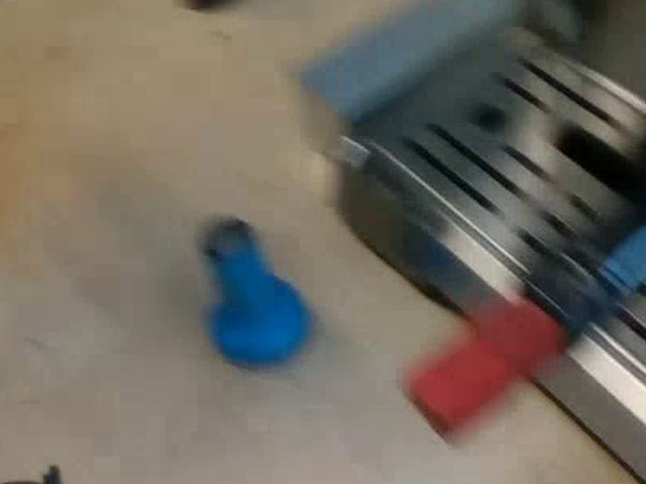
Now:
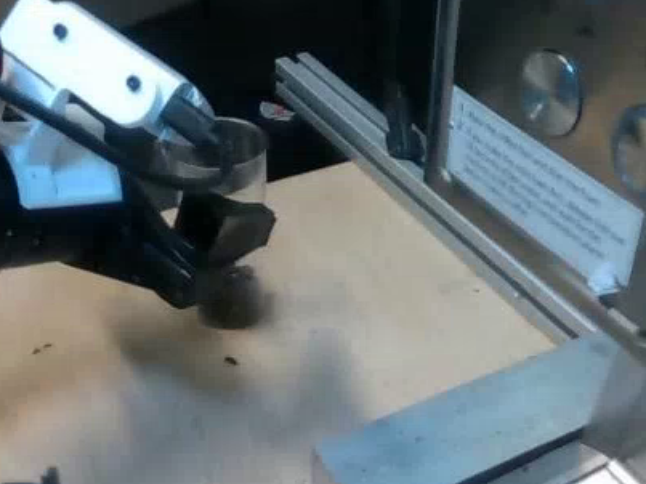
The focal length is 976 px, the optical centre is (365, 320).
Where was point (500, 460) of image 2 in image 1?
[446, 54]
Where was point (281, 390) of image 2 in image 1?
[267, 52]
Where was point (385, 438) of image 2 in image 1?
[350, 55]
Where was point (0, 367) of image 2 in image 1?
[31, 75]
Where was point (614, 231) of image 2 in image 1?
out of view
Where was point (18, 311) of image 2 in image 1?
[33, 30]
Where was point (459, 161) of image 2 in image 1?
out of view
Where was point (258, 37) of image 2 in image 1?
out of view
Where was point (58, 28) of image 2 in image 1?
out of view
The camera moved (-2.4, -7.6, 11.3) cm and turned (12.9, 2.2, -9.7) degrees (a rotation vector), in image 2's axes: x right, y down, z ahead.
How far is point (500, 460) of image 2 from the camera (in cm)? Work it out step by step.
Same point in image 1: (446, 54)
Lens distortion: small
Without the rotation = (446, 54) rotated by (-12.9, -2.2, 9.7) degrees = (430, 293)
Disparity in y = 293 - 460 = -167 px
Pixels from centre = 293 - 320 = -27 px
Depth = (focal length · move down - pixels from centre · move ahead) / disparity = (976 · (-7.6) - (-27) · 11.3) / (-167) = (-7417.6 - (-305.1)) / (-167) = -7112.5 / (-167) = 42.6 cm
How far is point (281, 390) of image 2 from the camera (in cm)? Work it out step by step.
Same point in image 1: (267, 52)
Lens distortion: small
Without the rotation = (267, 52) rotated by (-12.9, -2.2, 9.7) degrees = (260, 261)
Disparity in y = 261 - 390 = -129 px
Pixels from centre = 261 - 320 = -59 px
Depth = (focal length · move down - pixels from centre · move ahead) / disparity = (976 · (-7.6) - (-59) · 11.3) / (-129) = (-7417.6 - (-666.7)) / (-129) = -6750.9 / (-129) = 52.3 cm
